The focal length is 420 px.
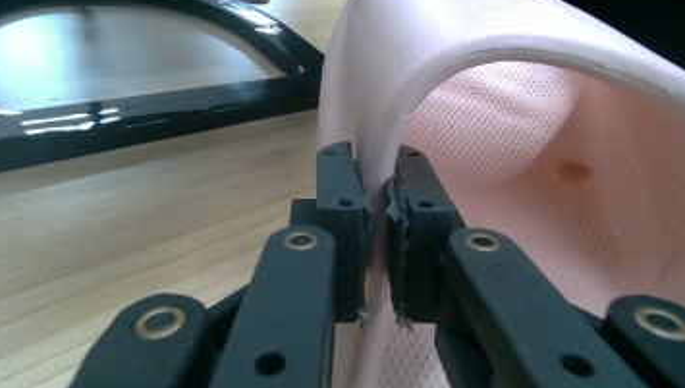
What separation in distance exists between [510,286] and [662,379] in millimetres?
21

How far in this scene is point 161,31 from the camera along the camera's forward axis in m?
0.326

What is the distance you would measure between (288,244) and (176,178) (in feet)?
0.520

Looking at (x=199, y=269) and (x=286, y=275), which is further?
(x=199, y=269)

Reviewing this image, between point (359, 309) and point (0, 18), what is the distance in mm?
329

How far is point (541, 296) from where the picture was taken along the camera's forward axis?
2.51 inches

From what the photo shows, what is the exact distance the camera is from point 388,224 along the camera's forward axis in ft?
0.310

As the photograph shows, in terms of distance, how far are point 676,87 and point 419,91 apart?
0.057 meters

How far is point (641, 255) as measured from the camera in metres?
0.152

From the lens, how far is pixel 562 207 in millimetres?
184

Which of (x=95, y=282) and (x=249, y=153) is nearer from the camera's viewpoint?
(x=95, y=282)

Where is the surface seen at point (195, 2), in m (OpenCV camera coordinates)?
(-0.129, -0.167, 0.362)

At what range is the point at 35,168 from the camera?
194mm

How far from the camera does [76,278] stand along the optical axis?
0.159 m

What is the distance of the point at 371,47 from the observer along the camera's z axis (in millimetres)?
132

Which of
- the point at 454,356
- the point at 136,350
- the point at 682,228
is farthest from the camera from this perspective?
the point at 682,228

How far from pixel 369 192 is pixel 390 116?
1.9 centimetres

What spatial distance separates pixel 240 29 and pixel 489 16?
0.302 metres

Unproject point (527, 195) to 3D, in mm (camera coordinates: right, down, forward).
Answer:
(85, 1, 192)

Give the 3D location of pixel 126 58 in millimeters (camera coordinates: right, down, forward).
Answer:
(-147, -92, 282)

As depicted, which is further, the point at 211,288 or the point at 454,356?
the point at 211,288

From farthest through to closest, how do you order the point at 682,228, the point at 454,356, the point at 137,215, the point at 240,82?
the point at 240,82, the point at 137,215, the point at 682,228, the point at 454,356

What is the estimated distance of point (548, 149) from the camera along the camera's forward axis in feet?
0.645
